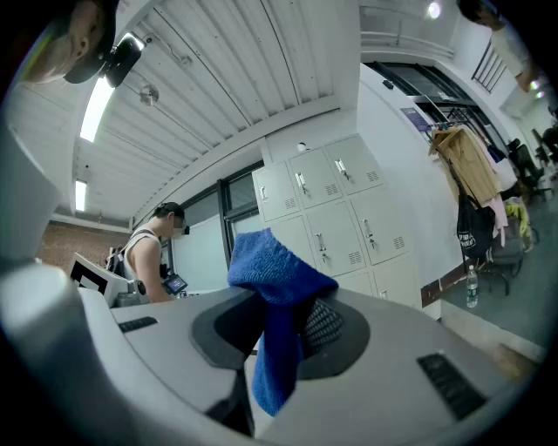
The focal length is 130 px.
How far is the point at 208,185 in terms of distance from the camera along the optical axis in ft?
7.285

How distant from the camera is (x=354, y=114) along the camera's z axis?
4.487 feet

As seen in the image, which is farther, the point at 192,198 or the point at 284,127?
the point at 192,198

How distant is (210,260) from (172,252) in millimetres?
1216

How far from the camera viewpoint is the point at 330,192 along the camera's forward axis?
0.832m

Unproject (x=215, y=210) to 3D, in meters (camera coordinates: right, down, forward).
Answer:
(-1.099, -0.150, 2.119)

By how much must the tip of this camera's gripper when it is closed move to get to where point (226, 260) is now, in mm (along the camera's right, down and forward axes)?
(-768, 541, 1670)

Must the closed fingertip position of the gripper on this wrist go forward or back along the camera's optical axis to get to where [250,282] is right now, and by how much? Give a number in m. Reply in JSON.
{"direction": "back", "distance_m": 0.028}

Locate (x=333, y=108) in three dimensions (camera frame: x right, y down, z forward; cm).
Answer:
(73.6, -152.3, 141.3)

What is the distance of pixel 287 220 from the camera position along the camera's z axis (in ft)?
2.917

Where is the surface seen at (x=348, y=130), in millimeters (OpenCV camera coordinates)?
(863, -1123, 1361)

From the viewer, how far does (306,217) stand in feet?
2.798

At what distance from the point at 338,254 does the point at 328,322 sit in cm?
77.8

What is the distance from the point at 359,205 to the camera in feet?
2.483

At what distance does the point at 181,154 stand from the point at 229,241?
5.247 feet

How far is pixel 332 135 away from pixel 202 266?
2.789 meters

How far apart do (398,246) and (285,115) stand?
6.513 ft

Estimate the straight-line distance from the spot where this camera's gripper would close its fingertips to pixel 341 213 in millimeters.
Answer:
790

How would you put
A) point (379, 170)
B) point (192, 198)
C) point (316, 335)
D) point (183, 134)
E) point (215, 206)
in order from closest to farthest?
point (316, 335), point (379, 170), point (183, 134), point (215, 206), point (192, 198)

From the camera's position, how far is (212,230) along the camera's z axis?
206.7 cm

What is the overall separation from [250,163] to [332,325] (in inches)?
87.42

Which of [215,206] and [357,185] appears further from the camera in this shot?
[215,206]

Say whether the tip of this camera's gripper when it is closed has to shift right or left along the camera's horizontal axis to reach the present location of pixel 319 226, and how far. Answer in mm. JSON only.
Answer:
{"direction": "right", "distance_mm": 260}

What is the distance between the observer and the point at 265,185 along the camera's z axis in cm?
99.8

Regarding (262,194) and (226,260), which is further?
(226,260)

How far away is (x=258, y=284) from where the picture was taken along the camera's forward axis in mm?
77

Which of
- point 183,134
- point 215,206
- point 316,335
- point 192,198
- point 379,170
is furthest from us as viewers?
point 192,198
